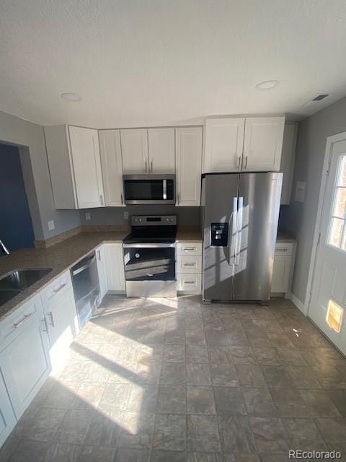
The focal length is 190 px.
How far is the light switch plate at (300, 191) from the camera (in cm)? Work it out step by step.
Endpoints: (301, 181), (299, 202)
True size ≈ 27.9 cm
Apparent size = sqrt((301 - 299)^2 + (202 - 181)^2) = 21 px
Distance from the camera = focal length * true size / apparent size = 190 * 27.9 / 21 = 252.4 cm
